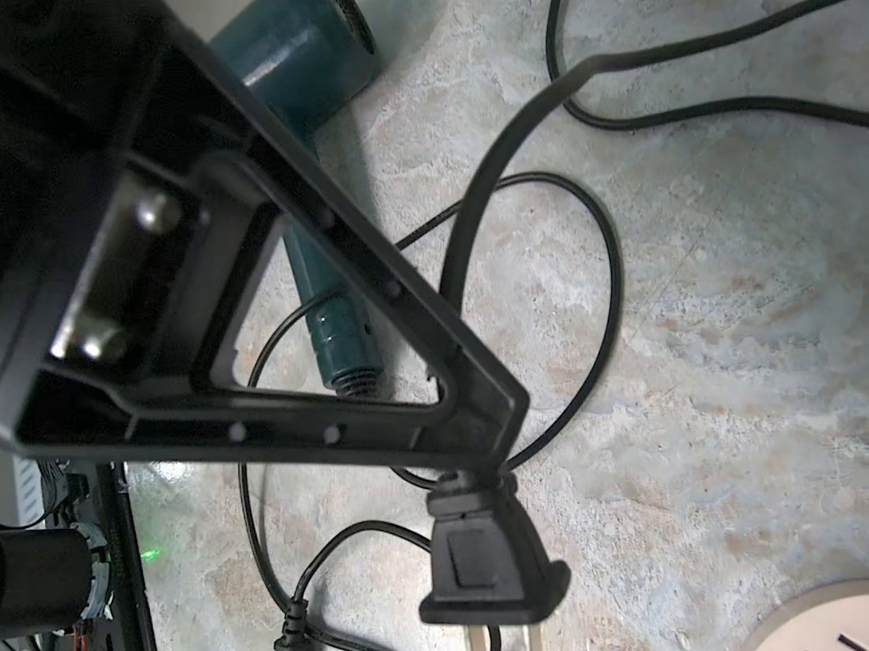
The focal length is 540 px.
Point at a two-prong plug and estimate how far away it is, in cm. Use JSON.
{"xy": [500, 582], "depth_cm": 9.6}
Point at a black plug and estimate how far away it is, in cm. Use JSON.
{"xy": [292, 649], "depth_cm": 27.8}
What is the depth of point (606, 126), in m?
0.267
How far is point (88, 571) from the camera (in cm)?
36.3
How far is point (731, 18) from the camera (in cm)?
25.0
